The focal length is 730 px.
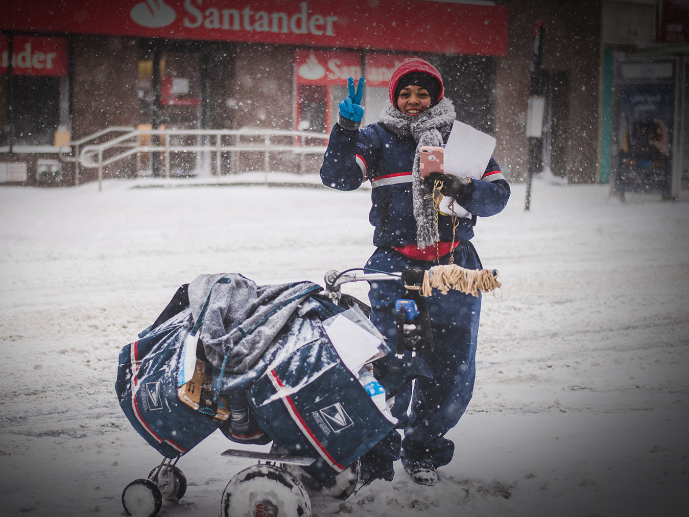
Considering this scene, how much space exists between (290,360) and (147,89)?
14886 mm

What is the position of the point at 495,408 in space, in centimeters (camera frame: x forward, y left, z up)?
(421, -86, -86)

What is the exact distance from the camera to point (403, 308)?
2.90 meters

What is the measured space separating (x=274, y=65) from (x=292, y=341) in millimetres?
15034

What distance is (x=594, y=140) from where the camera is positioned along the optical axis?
2014 centimetres

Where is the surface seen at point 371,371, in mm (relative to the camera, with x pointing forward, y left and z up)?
(2808, -101, -433)

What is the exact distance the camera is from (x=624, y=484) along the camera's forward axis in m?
3.10

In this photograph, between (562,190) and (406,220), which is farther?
(562,190)

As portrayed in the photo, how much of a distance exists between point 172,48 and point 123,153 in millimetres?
2653

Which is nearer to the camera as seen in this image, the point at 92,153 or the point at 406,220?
the point at 406,220

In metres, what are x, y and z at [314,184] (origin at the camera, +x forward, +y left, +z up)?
(14.82, 0.61, 1.51)

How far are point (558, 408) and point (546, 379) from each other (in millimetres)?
561

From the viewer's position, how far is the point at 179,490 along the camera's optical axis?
115 inches

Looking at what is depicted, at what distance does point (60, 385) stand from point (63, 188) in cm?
1090

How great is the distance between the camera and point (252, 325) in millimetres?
2654

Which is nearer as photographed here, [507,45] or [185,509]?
[185,509]

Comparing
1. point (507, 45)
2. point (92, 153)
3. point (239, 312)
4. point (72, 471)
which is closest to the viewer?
point (239, 312)

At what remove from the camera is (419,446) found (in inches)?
127

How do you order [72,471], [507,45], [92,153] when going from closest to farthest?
[72,471]
[92,153]
[507,45]

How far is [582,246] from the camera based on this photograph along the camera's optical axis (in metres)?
10.2

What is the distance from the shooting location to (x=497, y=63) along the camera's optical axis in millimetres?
18781

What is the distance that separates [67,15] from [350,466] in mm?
14338

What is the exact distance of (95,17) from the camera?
15.0 meters
